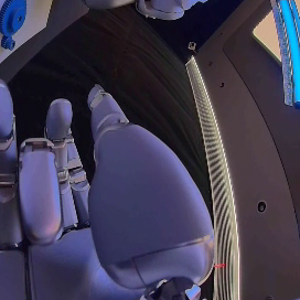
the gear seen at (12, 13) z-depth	115 mm
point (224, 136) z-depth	1749 mm
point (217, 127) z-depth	1868 mm
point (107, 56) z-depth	1060 mm
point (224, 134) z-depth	1755 mm
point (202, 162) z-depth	1635 mm
